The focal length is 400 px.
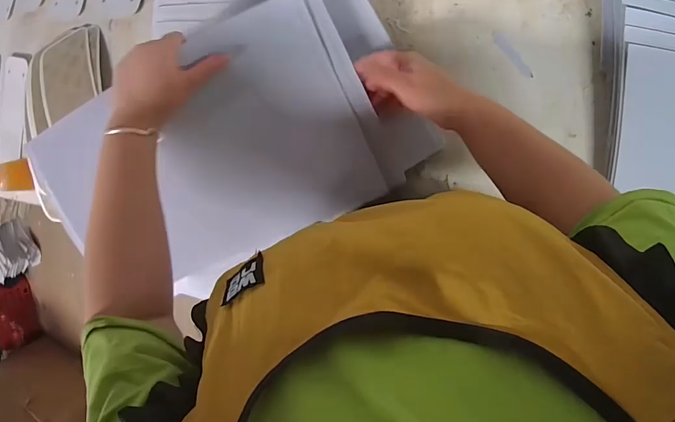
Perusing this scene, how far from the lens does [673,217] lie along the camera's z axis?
23.5 centimetres

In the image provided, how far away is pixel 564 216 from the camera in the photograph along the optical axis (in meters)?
0.32

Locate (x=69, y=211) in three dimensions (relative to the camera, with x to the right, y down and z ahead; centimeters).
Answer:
(-35.6, 1.4, 44.4)

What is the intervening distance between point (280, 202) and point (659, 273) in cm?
40.1

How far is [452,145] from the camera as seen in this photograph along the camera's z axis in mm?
516

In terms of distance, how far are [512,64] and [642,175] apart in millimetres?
232

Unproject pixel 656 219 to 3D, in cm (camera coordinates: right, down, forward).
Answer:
(24.3, 1.6, 23.5)

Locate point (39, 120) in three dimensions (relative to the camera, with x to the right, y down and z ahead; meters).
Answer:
(-0.543, -0.138, 0.557)

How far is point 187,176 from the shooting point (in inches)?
18.87

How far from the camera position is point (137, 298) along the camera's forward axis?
331 mm

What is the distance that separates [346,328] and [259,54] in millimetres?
328

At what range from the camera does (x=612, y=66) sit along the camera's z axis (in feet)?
1.35

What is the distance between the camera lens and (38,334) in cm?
165.9

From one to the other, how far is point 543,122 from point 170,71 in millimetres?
453

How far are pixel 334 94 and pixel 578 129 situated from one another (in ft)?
1.08

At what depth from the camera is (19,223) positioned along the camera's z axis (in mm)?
1552

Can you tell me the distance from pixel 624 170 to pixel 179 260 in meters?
0.61

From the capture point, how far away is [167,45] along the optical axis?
0.35 m
